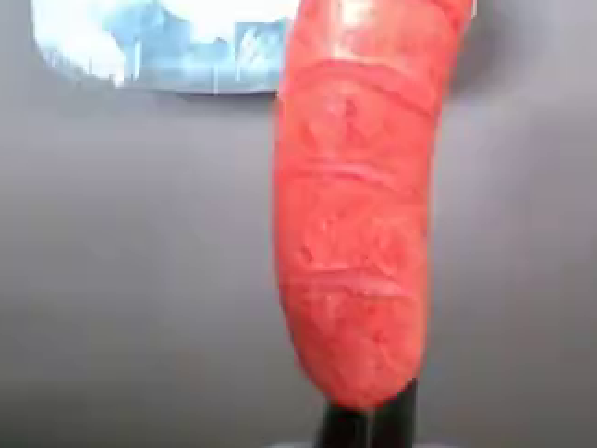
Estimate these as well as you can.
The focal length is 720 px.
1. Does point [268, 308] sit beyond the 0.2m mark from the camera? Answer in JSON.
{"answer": true}
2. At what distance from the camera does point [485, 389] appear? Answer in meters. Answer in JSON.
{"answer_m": 0.299}
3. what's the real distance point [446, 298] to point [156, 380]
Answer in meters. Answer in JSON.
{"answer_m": 0.133}
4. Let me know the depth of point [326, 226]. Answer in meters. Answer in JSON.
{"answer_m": 0.124}
